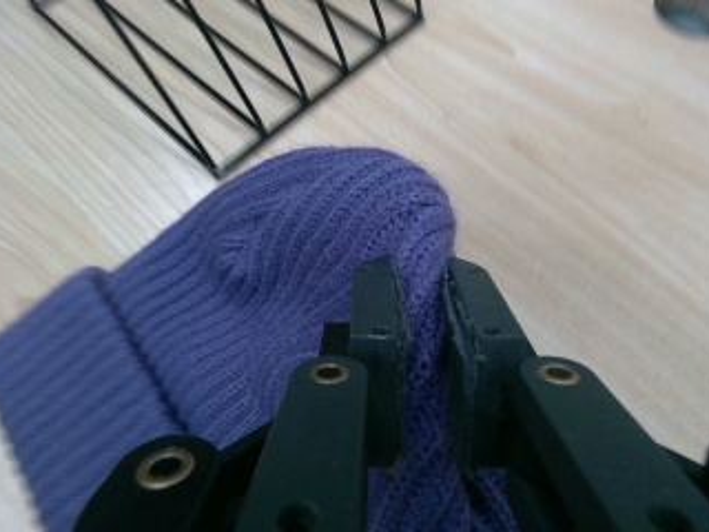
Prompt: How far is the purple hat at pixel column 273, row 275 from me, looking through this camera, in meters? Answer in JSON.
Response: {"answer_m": 0.162}

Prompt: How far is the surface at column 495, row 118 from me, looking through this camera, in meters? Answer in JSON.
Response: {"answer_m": 0.258}

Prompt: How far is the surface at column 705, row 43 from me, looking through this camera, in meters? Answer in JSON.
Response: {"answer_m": 0.272}

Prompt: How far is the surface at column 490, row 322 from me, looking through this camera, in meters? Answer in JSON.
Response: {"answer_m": 0.081}

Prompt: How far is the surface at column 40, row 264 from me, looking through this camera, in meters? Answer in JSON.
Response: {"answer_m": 0.236}

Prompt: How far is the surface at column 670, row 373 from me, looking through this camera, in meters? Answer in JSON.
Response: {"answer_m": 0.197}

